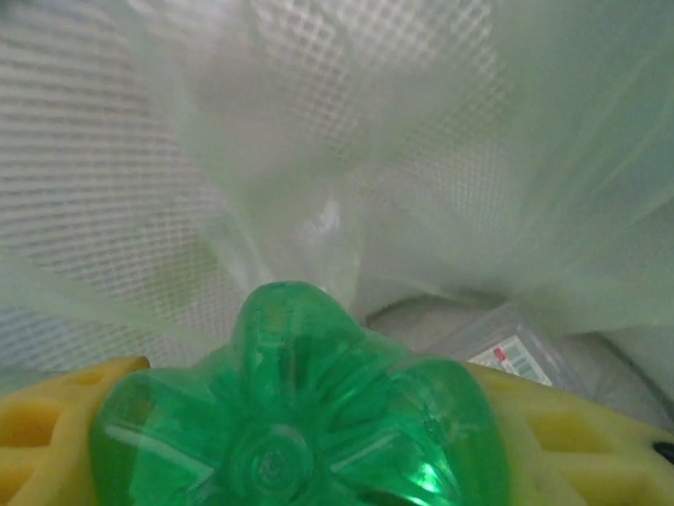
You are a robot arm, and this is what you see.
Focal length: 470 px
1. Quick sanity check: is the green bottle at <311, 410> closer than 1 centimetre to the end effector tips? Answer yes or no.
no
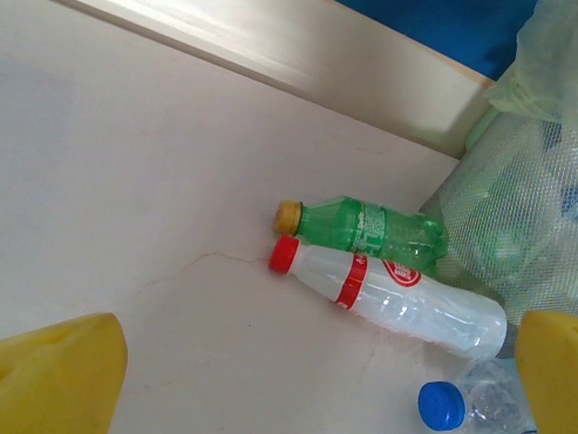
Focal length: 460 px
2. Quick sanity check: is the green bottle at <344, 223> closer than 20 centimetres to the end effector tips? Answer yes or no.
no
